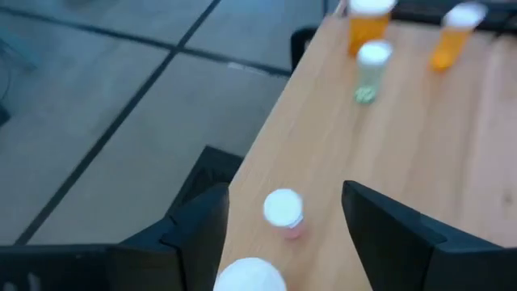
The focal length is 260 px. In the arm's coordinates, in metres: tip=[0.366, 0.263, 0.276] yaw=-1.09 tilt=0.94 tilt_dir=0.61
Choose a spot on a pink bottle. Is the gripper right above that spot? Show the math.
Pink bottle: pixel (283, 212)
Where the gripper would land: (303, 255)
Offset right in the image ≈ -0.009 m
Offset up in the image ≈ 0.017 m
Image right, in the arm's axes = (cos(yaw), sin(yaw)) = (cos(-1.09), sin(-1.09)) = (0.462, -0.887)
Image up, in the arm's axes = (-sin(yaw), cos(yaw)) = (0.887, 0.462)
Move = offset right * image right + offset up * image up = -0.009 * (0.462, -0.887) + 0.017 * (0.887, 0.462) = (0.011, 0.016) m
Goal = tip + move = (0.366, 0.263) + (0.011, 0.016) = (0.377, 0.279) m
Distance to move = sqrt(0.011^2 + 0.016^2) = 0.019 m
Lined up (within 0.02 m)? 0.019 < 0.02, so yes
